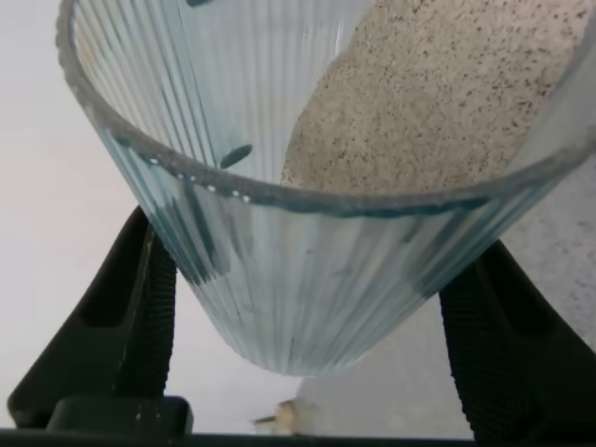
please estimate depth for the spot at pixel (3,240)
Don't use digits. four hundred thirty-five millimetres
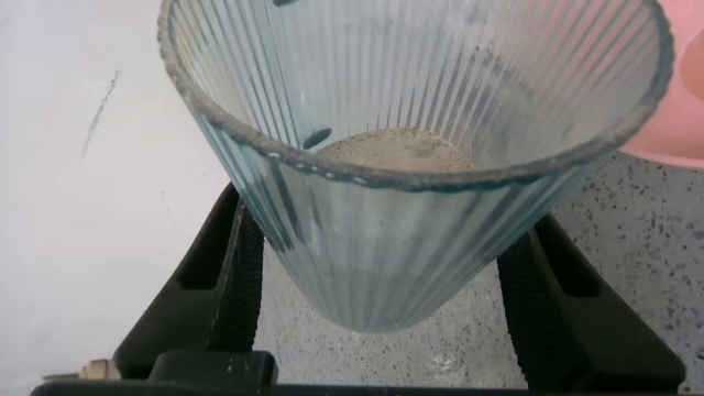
please estimate depth for the spot at pixel (481,311)
Don't use digits. two hundred forty-four millimetres
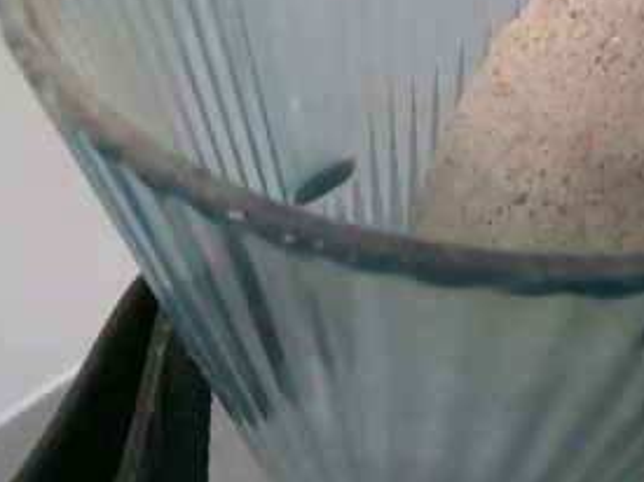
please estimate depth for the spot at pixel (97,228)
Don't use digits. four hundred forty-one millimetres
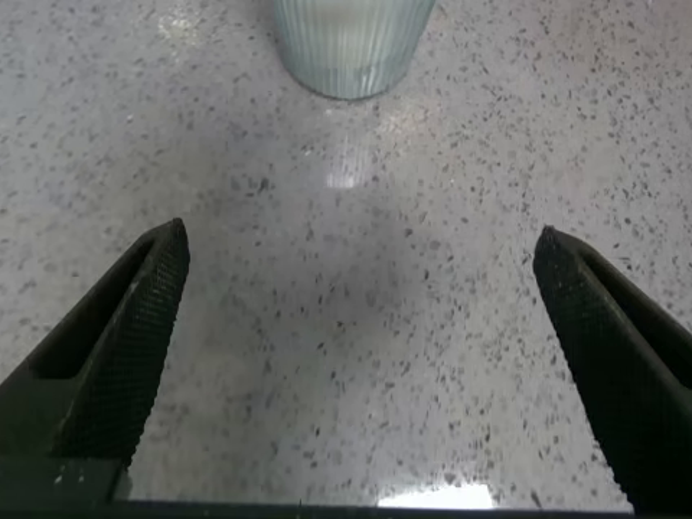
please estimate depth for the spot at pixel (640,375)
Don't use digits. eighty-three millimetres
